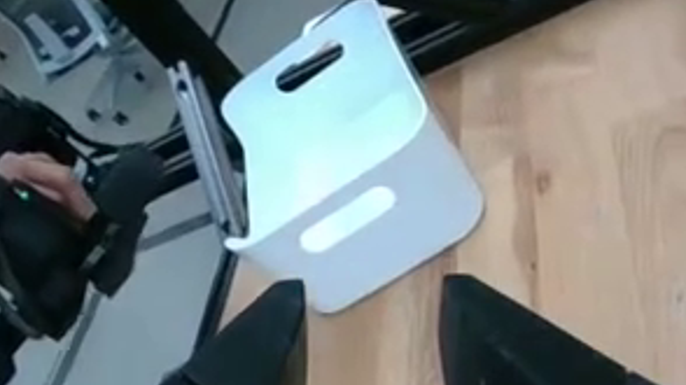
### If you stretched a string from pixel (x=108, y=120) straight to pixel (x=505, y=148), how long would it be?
318.7cm

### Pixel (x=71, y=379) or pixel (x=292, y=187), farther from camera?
Pixel (x=71, y=379)

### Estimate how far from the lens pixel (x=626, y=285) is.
35.5cm

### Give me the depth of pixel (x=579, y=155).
42.7cm

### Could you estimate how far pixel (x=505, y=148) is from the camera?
46.9cm

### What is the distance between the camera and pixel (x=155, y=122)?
315.7cm

